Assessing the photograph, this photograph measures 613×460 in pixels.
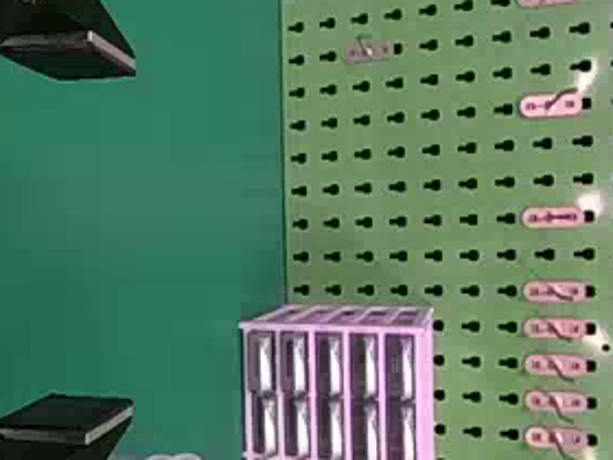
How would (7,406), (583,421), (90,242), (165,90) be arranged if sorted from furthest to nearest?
(583,421) → (165,90) → (90,242) → (7,406)

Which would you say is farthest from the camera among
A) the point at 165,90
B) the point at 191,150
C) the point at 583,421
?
the point at 583,421

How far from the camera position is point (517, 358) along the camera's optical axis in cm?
62.3

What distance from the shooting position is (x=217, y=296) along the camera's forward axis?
55.0 centimetres

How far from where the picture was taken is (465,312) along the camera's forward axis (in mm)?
646

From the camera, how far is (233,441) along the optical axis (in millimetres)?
571

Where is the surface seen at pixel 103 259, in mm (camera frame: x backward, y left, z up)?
(-391, 159, -24)

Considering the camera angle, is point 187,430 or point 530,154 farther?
point 530,154

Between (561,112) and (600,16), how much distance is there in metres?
0.134

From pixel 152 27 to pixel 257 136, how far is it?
225 mm

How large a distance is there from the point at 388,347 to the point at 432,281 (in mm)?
166

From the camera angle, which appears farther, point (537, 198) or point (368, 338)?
point (537, 198)

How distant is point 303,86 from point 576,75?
38.5 cm

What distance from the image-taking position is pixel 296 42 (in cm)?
72.7

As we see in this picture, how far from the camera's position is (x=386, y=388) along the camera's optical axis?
53.1cm

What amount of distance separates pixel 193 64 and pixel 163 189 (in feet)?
0.481

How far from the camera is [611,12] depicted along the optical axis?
1.903 feet

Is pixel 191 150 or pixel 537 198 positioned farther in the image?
pixel 537 198

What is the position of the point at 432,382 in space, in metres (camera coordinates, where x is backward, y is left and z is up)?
(-0.655, -0.180, -0.217)

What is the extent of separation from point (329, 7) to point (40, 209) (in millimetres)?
534

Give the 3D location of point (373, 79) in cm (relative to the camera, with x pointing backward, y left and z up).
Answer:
(-68.8, -9.9, 22.0)

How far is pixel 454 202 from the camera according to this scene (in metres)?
0.650

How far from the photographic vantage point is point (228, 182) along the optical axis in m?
0.582
